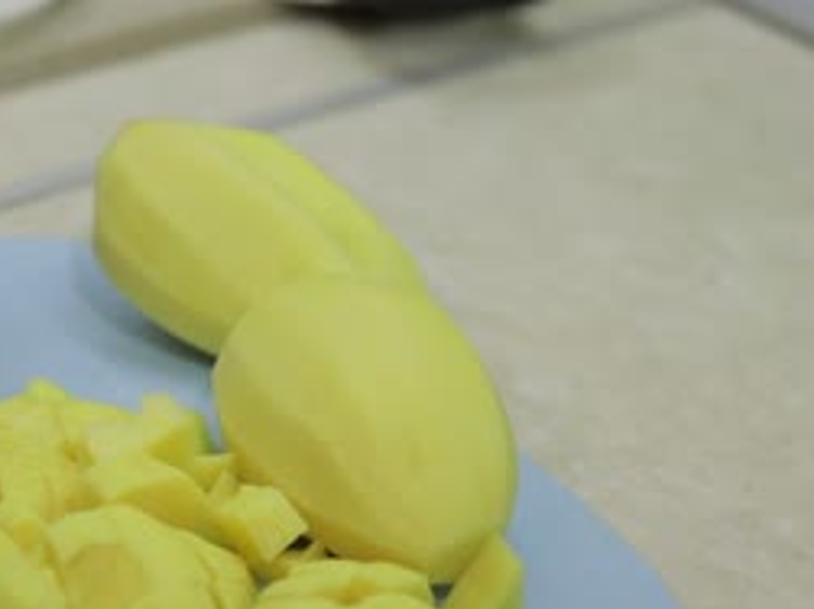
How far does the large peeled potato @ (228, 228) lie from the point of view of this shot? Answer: Approx. 0.881 m
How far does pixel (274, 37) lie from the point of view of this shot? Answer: Approx. 1.120 m
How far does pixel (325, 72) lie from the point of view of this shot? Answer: Approx. 1.099 m
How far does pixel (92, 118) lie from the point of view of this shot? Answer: Approx. 1.055 m
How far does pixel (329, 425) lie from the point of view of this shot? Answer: Approx. 0.801 m
